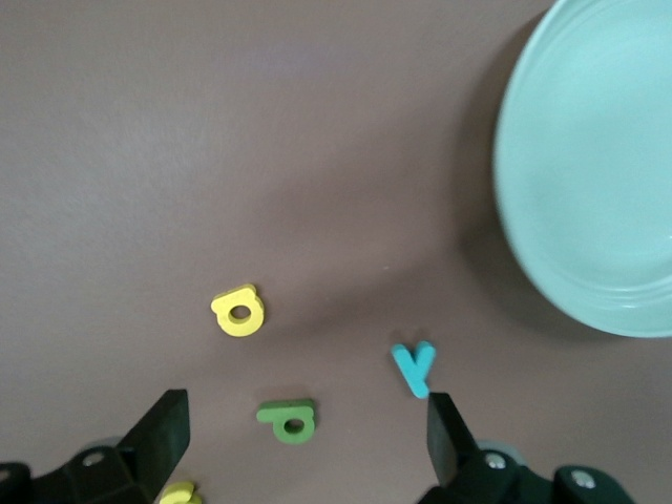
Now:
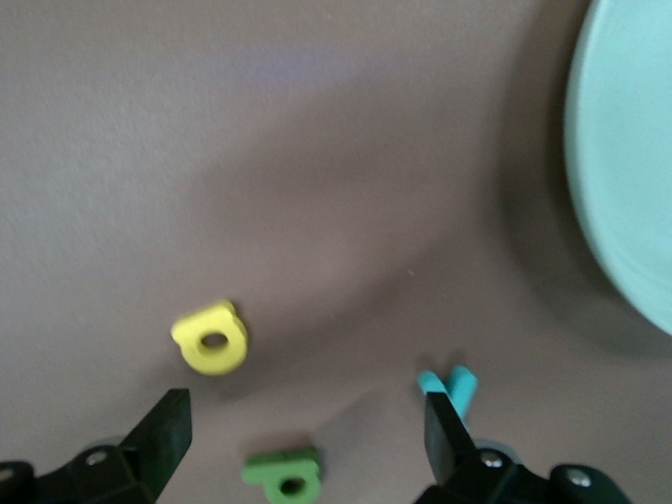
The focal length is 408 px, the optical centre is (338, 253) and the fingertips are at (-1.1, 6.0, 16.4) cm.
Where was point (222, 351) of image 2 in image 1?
[246, 320]
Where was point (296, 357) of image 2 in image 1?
[300, 327]
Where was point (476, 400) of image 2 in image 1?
[434, 366]
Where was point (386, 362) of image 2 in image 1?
[367, 335]
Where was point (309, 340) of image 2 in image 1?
[310, 315]
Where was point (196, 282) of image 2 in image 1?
[230, 270]
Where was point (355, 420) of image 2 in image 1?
[343, 379]
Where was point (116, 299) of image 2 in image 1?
[171, 279]
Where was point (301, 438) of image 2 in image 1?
[302, 390]
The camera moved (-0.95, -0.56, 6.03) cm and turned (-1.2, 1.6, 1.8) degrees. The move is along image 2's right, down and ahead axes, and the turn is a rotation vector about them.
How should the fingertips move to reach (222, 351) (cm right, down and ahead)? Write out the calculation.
In image 1: (246, 320)
Lens distortion: small
Without the rotation = (246, 320) rotated by (1.2, -1.6, -1.8) degrees = (236, 315)
Parallax in y = 315 − 351 = -36 px
Pixels from centre = 315 − 253 = 62 px
Depth = (focal length × move down − pixels from centre × move ahead) ÷ parallax = (408 × (-0.56) − 62 × 6.03) ÷ (-36) = (-228.48 − 373.86) ÷ (-36) = -602.34 ÷ (-36) = 16.7 cm
Right of the camera = (x − centre x) × depth ÷ focal length = (222 − 338) × 16.7 ÷ 408 = -4.7 cm
Down from the camera = (y − centre y) × depth ÷ focal length = (351 − 253) × 16.7 ÷ 408 = 4.0 cm
Offset = (right, down, depth) − fingertips = (-4.7, 4.0, 16.7) − (-1.1, 6.0, 16.4) = (-3.6, -2.0, 0.3) cm
Between the fingers? no
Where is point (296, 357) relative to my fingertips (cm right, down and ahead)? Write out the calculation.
In image 1: (300, 327)
Lens distortion: small
Without the rotation = (300, 327) rotated by (1.2, -1.6, -1.8) degrees = (291, 320)
Parallax in y = 320 − 357 = -37 px
Pixels from centre = 320 − 253 = 67 px
Depth = (focal length × move down − pixels from centre × move ahead) ÷ parallax = (408 × (-0.56) − 67 × 6.03) ÷ (-37) = (-228.48 − 404.01) ÷ (-37) = -632.49 ÷ (-37) = 17.1 cm
Right of the camera = (x − centre x) × depth ÷ focal length = (296 − 338) × 17.1 ÷ 408 = -1.8 cm
Down from the camera = (y − centre y) × depth ÷ focal length = (357 − 253) × 17.1 ÷ 408 = 4.4 cm
Offset = (right, down, depth) − fingertips = (-1.8, 4.4, 17.1) − (-1.1, 6.0, 16.4) = (-0.7, -1.6, 0.7) cm
Between the fingers? maybe
